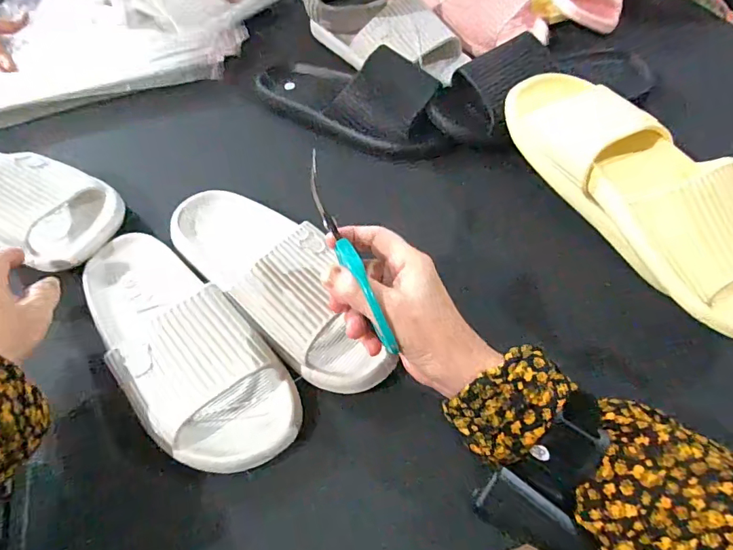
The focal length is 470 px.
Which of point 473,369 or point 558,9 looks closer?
point 473,369

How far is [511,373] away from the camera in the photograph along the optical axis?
11.54 inches

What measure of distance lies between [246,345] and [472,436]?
0.576ft

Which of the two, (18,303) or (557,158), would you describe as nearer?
(18,303)

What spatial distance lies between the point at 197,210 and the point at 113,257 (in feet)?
0.293

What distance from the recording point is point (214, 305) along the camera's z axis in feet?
1.195

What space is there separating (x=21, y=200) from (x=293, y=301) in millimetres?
300

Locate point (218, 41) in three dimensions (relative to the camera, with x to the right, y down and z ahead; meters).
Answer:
(-0.207, -0.326, 0.659)

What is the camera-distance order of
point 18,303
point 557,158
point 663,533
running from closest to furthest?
point 663,533 < point 18,303 < point 557,158

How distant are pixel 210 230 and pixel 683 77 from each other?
0.769 meters

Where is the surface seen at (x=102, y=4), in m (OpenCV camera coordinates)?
(-0.399, -0.409, 0.715)

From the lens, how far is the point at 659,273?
368 mm

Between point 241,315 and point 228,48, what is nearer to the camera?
point 241,315

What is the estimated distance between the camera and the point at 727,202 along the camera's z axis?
35.5 cm

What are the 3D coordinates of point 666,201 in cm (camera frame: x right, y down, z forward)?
(23.3, -5.7, 36.8)

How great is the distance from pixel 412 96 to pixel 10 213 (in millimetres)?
420

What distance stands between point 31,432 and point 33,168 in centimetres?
29.1

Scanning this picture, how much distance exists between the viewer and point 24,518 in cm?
30.1

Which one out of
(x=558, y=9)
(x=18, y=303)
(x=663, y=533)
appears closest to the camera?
(x=663, y=533)

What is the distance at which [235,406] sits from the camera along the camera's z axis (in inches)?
14.42

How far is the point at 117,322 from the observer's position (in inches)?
15.76

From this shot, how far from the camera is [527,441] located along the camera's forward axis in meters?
0.284

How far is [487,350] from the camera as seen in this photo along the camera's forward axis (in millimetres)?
314
